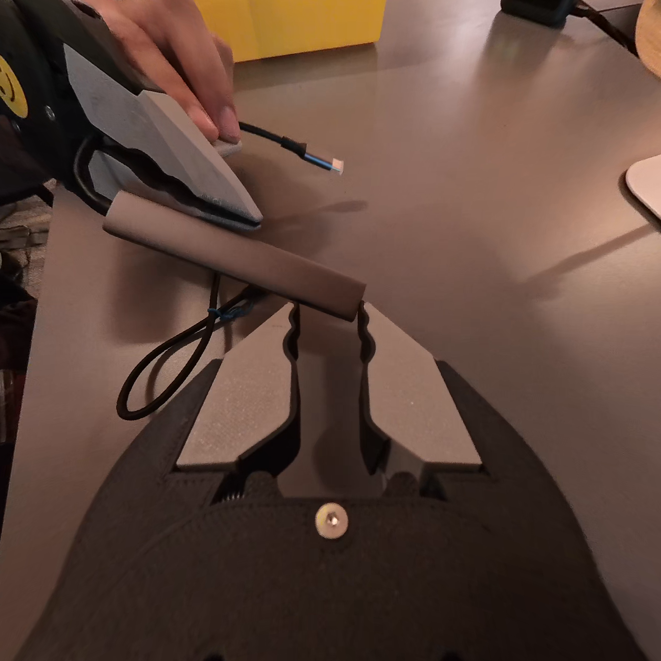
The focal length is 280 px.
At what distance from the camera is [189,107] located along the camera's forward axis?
0.138 meters

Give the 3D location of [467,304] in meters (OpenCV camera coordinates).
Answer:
(0.092, -0.017, 0.186)

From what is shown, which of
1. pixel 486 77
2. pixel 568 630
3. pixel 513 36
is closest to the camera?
pixel 568 630

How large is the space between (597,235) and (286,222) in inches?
9.13

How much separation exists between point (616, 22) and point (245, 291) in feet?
1.716

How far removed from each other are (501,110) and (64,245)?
15.57 inches

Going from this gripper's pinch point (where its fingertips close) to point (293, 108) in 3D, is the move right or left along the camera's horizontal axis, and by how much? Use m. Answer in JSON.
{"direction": "left", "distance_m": 0.036}

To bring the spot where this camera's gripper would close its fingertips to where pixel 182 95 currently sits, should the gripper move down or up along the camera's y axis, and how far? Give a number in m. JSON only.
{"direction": "up", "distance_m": 0.103}

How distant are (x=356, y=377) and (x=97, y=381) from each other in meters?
0.159

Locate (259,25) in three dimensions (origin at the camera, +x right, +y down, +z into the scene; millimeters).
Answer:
(-70, -299, 272)

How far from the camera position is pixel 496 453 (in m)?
0.066

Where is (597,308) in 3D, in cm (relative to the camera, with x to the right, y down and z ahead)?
(17.6, -1.4, 18.2)

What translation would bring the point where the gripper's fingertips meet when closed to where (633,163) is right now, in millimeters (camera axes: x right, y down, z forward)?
(254, -125, 79)

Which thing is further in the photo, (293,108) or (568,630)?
(293,108)

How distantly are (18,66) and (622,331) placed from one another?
35.5 cm

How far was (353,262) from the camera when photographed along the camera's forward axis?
201 millimetres

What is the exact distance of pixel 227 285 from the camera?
19.6 cm

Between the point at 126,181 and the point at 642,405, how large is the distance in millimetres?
309

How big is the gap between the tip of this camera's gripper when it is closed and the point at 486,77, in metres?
0.319

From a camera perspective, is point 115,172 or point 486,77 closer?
point 115,172

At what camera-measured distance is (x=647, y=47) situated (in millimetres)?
161

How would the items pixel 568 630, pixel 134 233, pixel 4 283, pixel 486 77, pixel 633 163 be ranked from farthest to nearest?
pixel 4 283, pixel 486 77, pixel 633 163, pixel 134 233, pixel 568 630

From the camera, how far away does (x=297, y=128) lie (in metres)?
0.258

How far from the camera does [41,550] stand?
0.138 m

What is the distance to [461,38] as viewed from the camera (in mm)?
312

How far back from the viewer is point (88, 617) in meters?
0.040

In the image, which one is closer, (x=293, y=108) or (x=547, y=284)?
(x=547, y=284)
